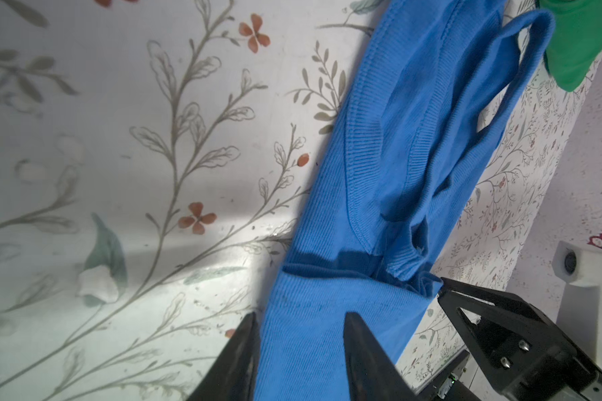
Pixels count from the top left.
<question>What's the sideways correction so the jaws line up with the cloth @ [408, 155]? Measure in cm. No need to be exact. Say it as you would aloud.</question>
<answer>right: seven centimetres</answer>
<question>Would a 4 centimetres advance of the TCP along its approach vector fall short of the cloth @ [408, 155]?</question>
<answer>yep</answer>
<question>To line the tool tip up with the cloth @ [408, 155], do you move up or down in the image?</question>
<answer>up</answer>
